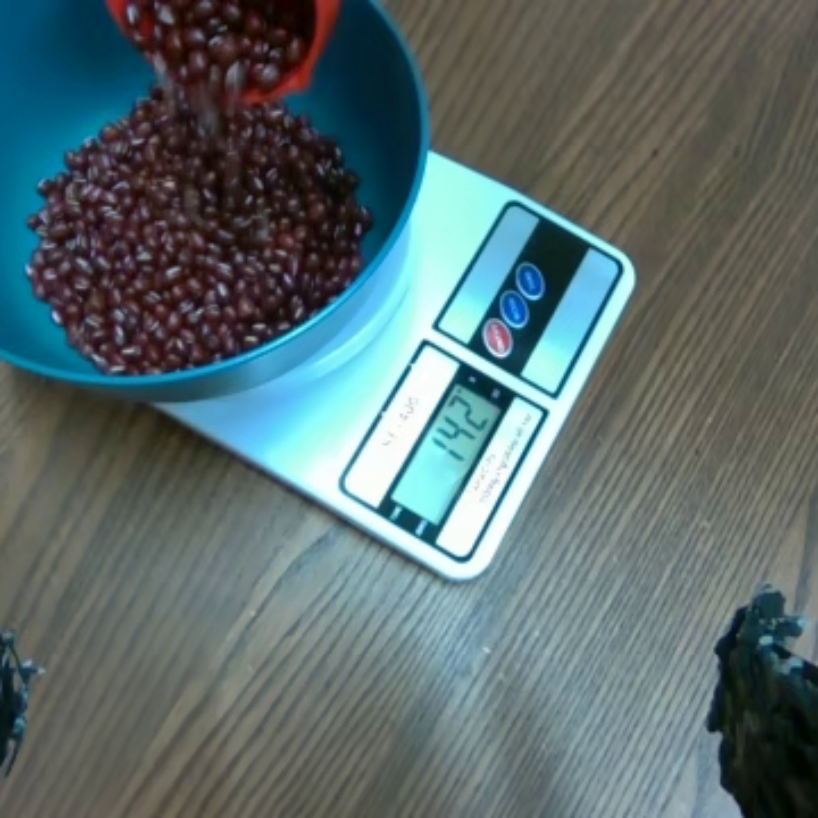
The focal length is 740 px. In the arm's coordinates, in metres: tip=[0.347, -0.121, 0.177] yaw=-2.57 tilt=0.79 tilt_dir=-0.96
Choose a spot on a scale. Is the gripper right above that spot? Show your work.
Scale: pixel (491, 391)
Going straight down, the gripper lands at: (390, 671)
Gap right in the image ≈ 0.039 m
Gap up in the image ≈ 0.101 m
Image right, in the arm's axes = (cos(yaw), sin(yaw)) = (cos(-2.57), sin(-2.57)) = (-0.841, -0.541)
Image up, in the arm's axes = (-sin(yaw), cos(yaw)) = (0.541, -0.841)
Move = gap right × image right + gap up × image up = 0.039 × (-0.841, -0.541) + 0.101 × (0.541, -0.841) = (0.022, -0.106) m
New position = tip + move = (0.347, -0.121) + (0.022, -0.106) = (0.369, -0.227) m
Distance to move = √(0.022² + (-0.106)²) = 0.108 m
Lined up (within 0.02 m)? 0.108 ≥ 0.02, so no
